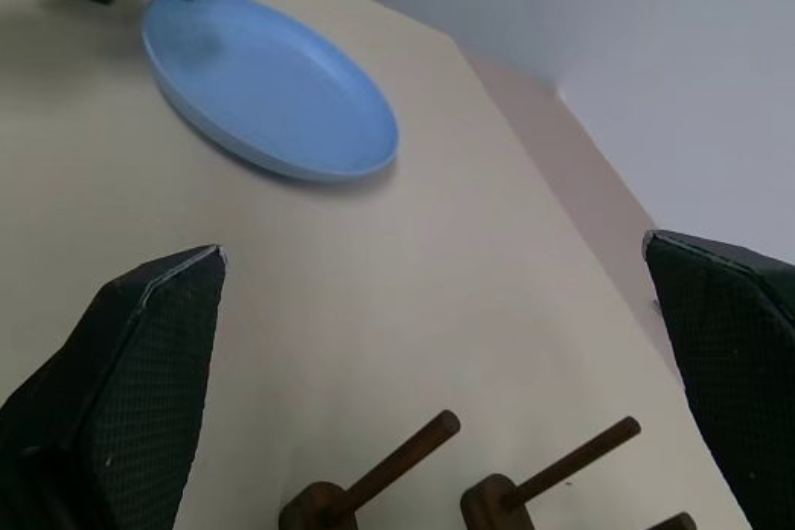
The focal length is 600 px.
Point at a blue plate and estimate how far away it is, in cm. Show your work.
Position in the image: (256, 81)
Edge pixels: (143, 26), (395, 152)
Apparent size = √((395 − 143)² + (152 − 26)²) = 282 px
Physical size ≈ 18.5 cm
Depth = focal length × physical size / apparent size = 600 × 18.5 / 282 = 39.4 cm
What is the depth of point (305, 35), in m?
0.492
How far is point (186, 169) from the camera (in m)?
0.340
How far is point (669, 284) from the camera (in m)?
0.092
